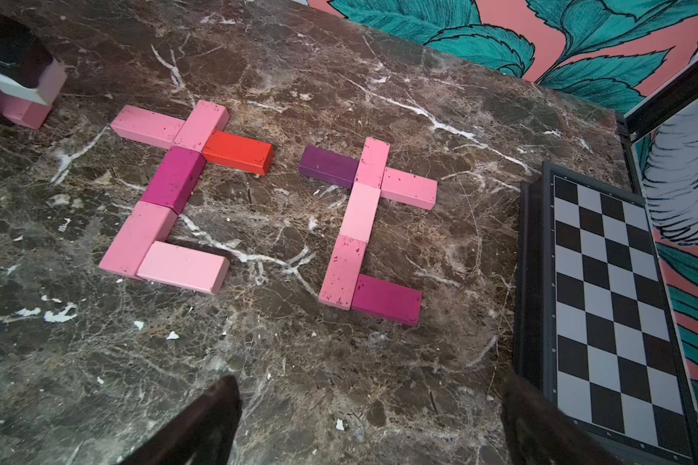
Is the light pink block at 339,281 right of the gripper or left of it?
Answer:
left
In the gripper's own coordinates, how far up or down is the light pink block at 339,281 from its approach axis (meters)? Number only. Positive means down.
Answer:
+0.048
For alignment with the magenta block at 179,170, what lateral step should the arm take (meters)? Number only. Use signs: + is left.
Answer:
+0.182
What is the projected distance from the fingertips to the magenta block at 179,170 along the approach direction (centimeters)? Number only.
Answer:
18.4
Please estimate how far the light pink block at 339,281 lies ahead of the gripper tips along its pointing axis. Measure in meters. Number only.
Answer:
0.129
